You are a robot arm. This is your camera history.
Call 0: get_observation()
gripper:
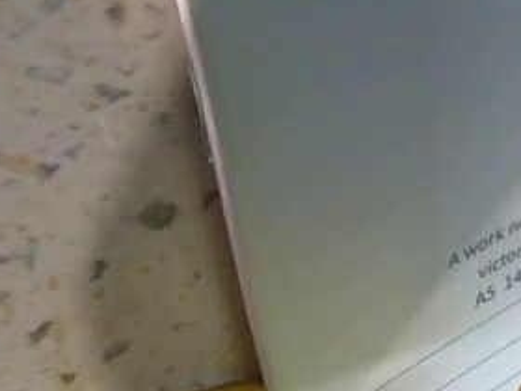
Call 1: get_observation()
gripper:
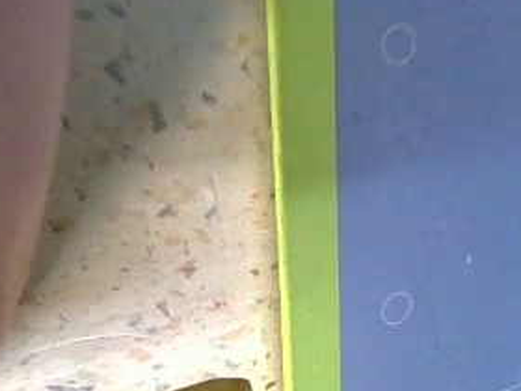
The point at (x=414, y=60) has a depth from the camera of 0.12 metres.
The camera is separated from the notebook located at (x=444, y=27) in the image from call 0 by 0.08 metres.
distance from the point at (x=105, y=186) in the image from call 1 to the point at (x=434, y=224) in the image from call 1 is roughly 0.06 metres
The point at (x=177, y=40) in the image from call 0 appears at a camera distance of 0.07 metres.
